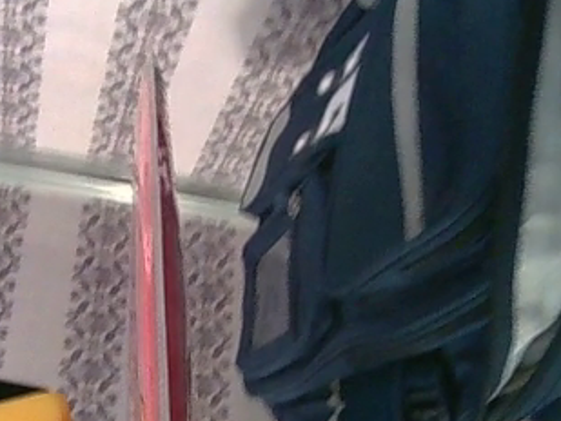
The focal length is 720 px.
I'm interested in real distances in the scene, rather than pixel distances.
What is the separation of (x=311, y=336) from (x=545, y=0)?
22.1cm

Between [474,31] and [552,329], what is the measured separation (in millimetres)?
136

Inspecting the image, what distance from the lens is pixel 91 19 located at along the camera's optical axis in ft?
2.21

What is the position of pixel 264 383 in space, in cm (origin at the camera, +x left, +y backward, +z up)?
(1.2, -52.6, -12.8)

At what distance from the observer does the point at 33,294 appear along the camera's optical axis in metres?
0.81

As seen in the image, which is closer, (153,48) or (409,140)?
(409,140)

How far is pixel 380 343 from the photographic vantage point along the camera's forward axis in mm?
371

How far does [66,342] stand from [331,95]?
44.5 centimetres

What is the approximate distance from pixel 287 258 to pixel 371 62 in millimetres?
140

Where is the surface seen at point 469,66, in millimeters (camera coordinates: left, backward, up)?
(-82, -341, 63)

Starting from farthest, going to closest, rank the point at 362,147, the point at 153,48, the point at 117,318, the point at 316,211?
the point at 117,318 > the point at 153,48 > the point at 316,211 > the point at 362,147

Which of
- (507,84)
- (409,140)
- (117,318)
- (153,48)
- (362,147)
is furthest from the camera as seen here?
(117,318)

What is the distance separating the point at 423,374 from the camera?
1.295 feet

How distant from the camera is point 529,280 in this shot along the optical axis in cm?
29.3

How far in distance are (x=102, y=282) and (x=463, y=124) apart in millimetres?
611

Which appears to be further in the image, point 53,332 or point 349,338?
point 53,332

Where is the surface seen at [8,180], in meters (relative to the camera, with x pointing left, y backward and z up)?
(0.338, -0.858, 0.039)

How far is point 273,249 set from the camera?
53.9 centimetres

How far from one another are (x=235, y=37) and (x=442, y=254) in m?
0.44

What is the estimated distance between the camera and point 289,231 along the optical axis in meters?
0.52

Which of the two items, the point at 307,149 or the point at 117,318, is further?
the point at 117,318

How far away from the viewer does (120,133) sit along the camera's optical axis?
83.4 cm

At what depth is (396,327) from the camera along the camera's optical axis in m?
0.36
